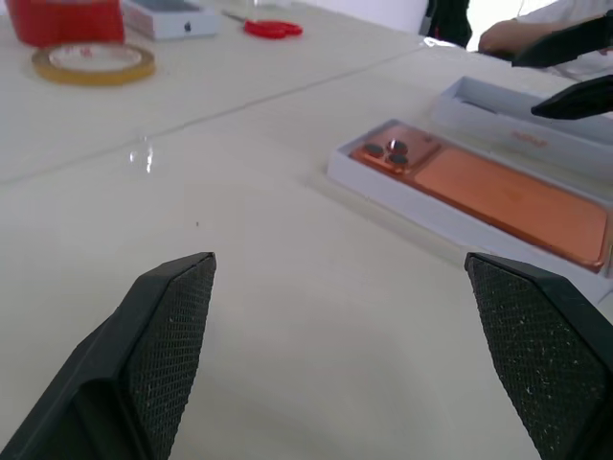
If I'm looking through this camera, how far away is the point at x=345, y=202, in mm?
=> ~241 mm.
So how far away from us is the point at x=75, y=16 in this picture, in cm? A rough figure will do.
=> ~38 cm.
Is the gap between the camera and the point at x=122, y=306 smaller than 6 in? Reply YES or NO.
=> YES.
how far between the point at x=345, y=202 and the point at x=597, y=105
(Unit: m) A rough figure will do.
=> ~0.19 m.
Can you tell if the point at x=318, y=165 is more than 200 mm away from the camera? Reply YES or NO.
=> YES.
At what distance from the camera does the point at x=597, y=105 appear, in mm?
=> ~259 mm.
